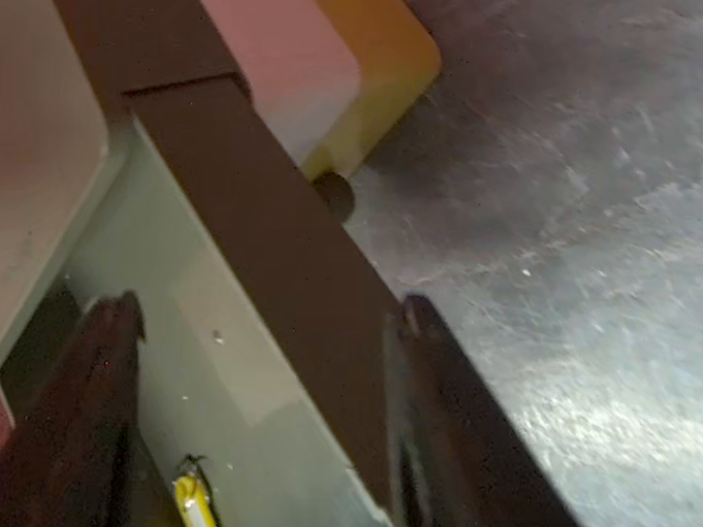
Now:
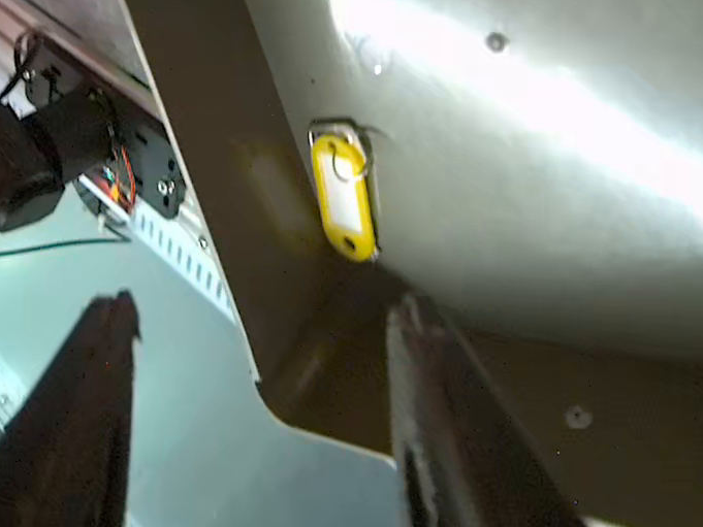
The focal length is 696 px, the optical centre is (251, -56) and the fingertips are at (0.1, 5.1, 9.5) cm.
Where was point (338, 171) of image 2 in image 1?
[193, 510]
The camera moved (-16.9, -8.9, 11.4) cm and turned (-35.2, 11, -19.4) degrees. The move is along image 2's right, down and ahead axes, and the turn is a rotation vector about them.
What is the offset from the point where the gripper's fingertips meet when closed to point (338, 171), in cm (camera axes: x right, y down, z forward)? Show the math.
In image 1: (193, 510)
Lens distortion: small
Without the rotation = (193, 510) rotated by (35.2, -11, 19.4) degrees = (-8, -51)
Disparity in x = -8 − 338 = -346 px
Pixels from centre = -8 − 251 = -259 px
Depth = (focal length × move right − pixels from centre × move ahead) ÷ disparity = (696 × (-16.9) − (-259) × 11.4) ÷ (-346) = (-11762.4 − (-2952.6)) ÷ (-346) = -8809.8 ÷ (-346) = 25.5 cm
Right of the camera ≈ 3.2 cm
Down from the camera ≈ 7.8 cm
Offset = (right, down, depth) − fingertips = (3.2, 7.8, 25.5) − (0.1, 5.1, 9.5) = (3.1, 2.7, 16.0) cm
Between the fingers? no
